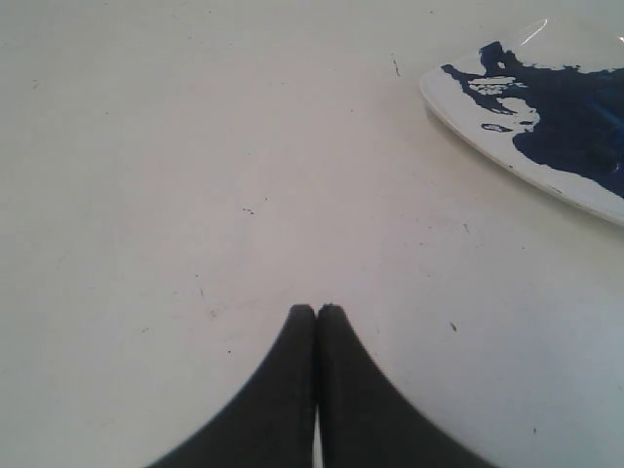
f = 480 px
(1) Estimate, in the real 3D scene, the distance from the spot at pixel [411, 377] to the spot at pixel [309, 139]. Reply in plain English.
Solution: The 3D distance between the spot at pixel [411, 377] and the spot at pixel [309, 139] comes to 20.1 centimetres.
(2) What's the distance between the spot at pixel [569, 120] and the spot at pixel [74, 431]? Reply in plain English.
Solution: The actual distance between the spot at pixel [569, 120] and the spot at pixel [74, 431] is close to 38.8 centimetres.
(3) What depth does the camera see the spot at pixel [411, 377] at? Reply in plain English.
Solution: The image puts the spot at pixel [411, 377] at a depth of 23.7 centimetres.
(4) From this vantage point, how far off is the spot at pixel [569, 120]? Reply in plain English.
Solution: In camera coordinates, the spot at pixel [569, 120] has a depth of 37.9 centimetres.
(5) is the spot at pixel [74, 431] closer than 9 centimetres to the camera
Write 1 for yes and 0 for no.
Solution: 0
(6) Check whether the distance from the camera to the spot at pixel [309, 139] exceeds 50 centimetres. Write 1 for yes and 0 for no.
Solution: 0
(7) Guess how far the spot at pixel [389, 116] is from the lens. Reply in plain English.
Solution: The depth of the spot at pixel [389, 116] is 39.7 centimetres.
